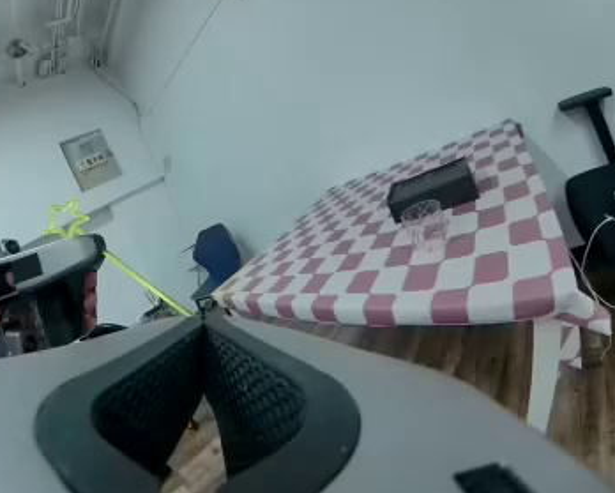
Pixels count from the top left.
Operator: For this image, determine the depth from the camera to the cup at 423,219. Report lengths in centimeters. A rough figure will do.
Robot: 60 cm.
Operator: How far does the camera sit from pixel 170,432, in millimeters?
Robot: Maybe 84 mm.
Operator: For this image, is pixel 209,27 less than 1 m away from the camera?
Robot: no
